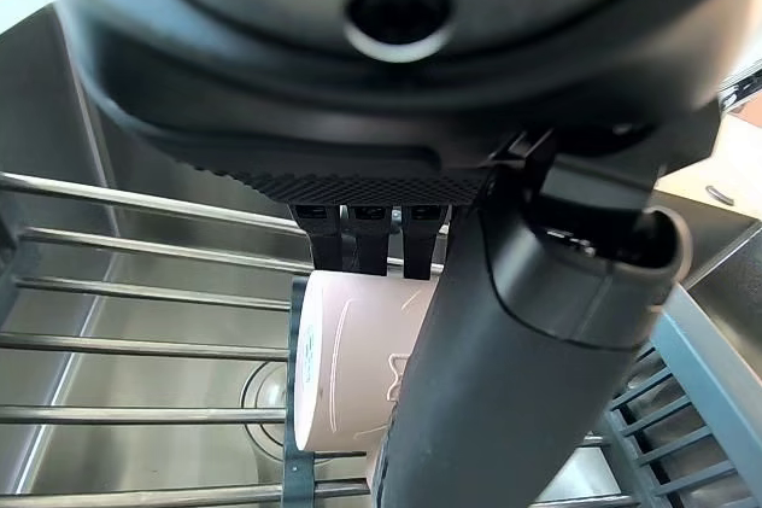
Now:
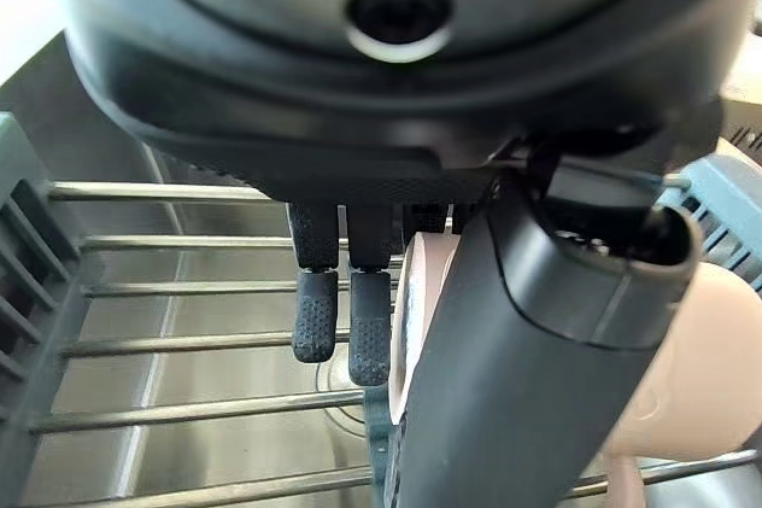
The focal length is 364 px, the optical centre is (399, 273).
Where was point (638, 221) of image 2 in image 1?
on the gripper
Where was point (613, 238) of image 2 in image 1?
on the gripper
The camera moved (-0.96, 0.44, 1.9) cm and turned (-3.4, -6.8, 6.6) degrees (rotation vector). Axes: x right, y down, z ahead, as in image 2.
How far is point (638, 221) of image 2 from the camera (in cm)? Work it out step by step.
Match in image 1: it moves with the camera, so can't triangulate
Depth by eye ≈ 5.9 cm
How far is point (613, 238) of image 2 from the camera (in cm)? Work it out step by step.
Match in image 1: it moves with the camera, so can't triangulate
Depth by eye ≈ 6.1 cm
